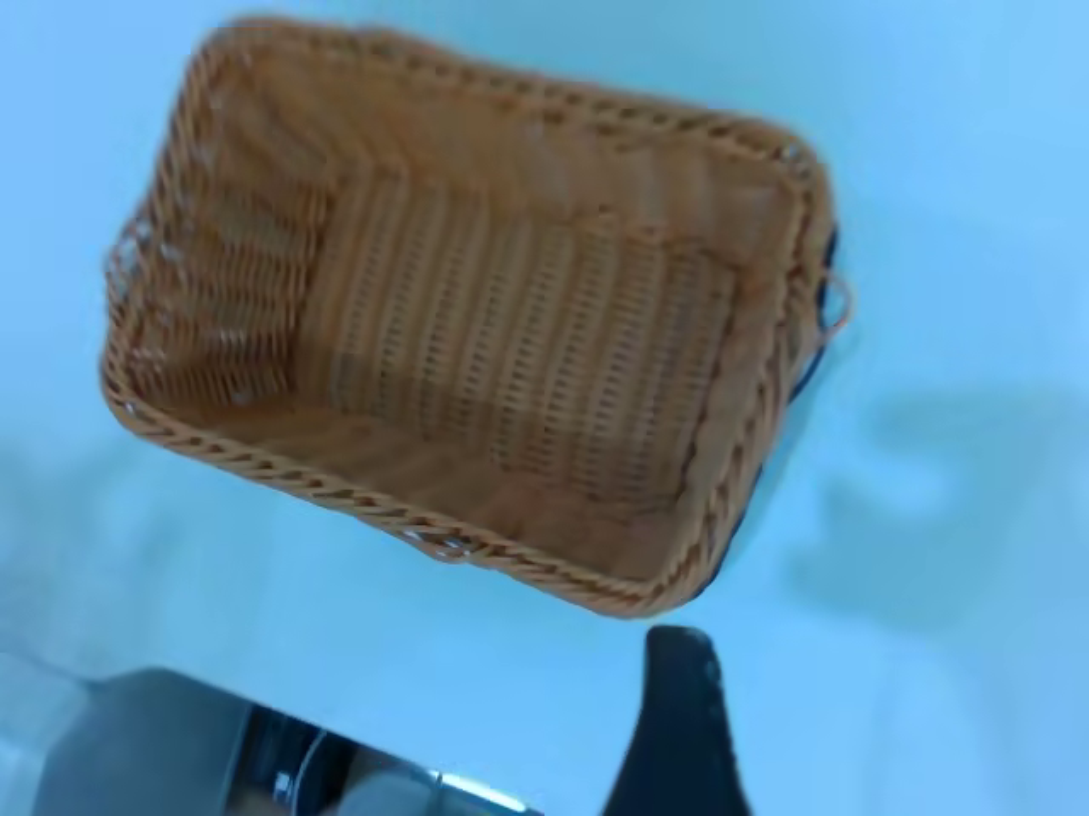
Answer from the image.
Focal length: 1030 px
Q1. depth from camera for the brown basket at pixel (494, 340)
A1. Around 56.8 cm

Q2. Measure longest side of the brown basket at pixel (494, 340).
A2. Around 31.7 cm

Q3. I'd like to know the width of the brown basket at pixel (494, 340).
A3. Around 20.7 cm

